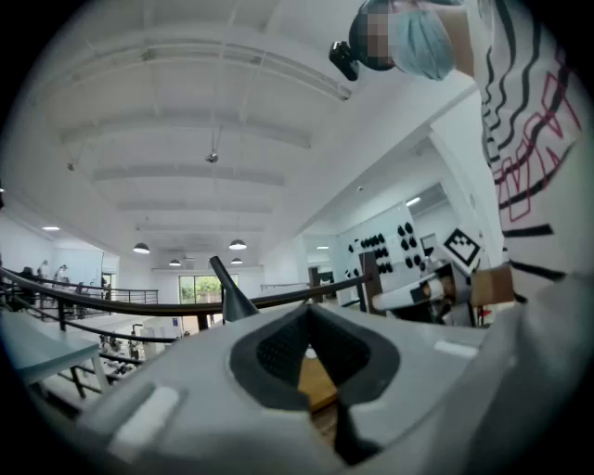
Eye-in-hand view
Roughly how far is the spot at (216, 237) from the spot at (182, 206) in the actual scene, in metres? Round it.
~2.34 metres

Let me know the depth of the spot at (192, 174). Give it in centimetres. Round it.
I'd estimate 312 centimetres.

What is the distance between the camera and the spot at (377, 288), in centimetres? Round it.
I'd say 167 centimetres.

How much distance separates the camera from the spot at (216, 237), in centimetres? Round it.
It's 601 centimetres away.

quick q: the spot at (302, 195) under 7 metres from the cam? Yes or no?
Yes

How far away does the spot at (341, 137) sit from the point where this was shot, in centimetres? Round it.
235 centimetres or so.

